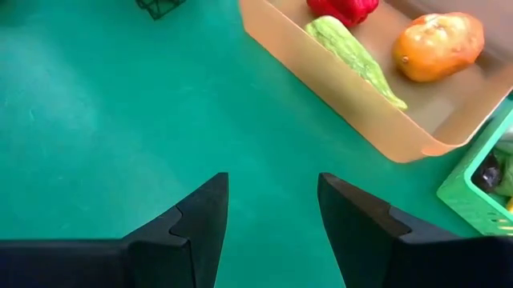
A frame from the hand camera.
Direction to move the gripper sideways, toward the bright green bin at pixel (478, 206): right.
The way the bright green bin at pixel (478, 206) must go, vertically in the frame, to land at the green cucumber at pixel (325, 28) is up.
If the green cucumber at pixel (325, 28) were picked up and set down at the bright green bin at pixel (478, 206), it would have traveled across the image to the right.
